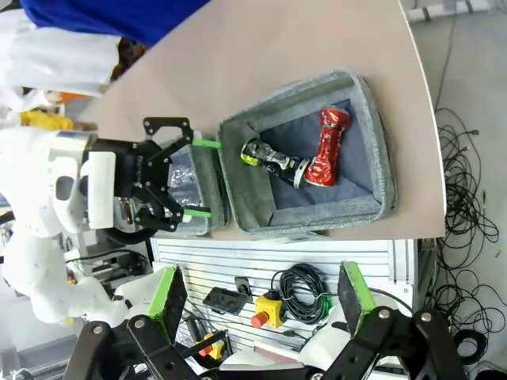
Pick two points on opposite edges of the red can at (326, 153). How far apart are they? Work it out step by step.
True span ≈ 12.8 cm
Edge pixels: (319, 185), (337, 107)
Span in pixels = √((337 - 319)² + (185 - 107)²) = 80 px
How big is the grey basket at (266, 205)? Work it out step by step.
True span ≈ 22.7 cm
Edge pixels: (288, 85), (320, 229)
Span in pixels = √((320 - 288)² + (229 - 85)²) = 148 px
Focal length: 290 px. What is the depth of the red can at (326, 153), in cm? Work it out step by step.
Depth = focal length × true span / span in pixels = 290 × 12.8 / 80 = 46.4 cm
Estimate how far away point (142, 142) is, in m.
0.34
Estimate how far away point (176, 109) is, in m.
0.74
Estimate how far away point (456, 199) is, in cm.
106.0
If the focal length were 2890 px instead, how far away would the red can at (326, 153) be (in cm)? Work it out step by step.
Depth = focal length × true span / span in pixels = 2890 × 12.8 / 80 = 462.4 cm
